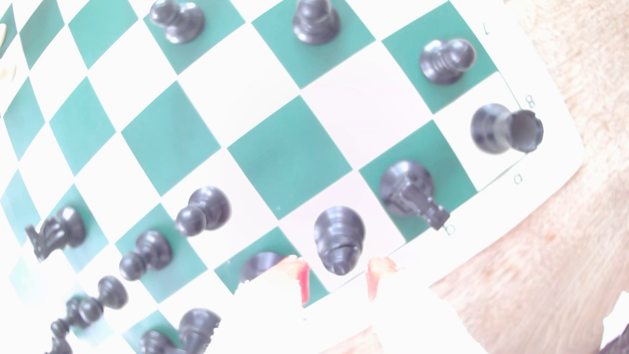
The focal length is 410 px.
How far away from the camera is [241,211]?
15.8 cm

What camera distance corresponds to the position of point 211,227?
0.15 metres

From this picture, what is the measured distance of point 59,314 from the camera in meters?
0.17

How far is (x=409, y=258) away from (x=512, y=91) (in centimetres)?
8.3

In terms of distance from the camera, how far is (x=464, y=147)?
0.506ft

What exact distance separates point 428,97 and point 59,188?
0.578 ft

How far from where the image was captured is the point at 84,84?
0.489 feet

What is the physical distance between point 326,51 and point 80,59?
0.12 m

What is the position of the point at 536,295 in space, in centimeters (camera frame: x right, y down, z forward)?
(9.9, 5.3, 16.5)

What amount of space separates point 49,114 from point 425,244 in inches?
7.47

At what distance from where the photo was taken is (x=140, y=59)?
0.15m

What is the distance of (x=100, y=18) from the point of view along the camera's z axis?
144 mm

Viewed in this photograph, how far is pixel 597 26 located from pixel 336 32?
0.14 m

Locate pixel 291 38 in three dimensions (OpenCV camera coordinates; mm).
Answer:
(-15, -57, 148)

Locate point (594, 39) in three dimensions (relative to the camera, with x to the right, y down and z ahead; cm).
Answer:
(13.2, -7.3, 14.5)

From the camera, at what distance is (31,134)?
0.499ft

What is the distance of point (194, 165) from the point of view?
0.15 metres

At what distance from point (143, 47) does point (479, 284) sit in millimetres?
180
